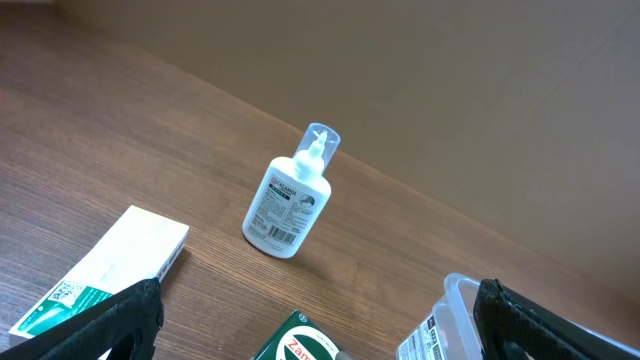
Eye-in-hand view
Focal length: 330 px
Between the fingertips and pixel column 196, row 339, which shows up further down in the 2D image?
pixel column 196, row 339
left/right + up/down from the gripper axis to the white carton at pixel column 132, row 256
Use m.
0.136m left; 0.080m down
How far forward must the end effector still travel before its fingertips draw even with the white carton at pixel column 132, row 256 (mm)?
about 114mm
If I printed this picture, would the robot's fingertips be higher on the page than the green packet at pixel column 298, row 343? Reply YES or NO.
YES
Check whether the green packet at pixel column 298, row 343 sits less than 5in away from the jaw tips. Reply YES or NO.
NO
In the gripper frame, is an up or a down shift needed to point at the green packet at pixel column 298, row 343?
down
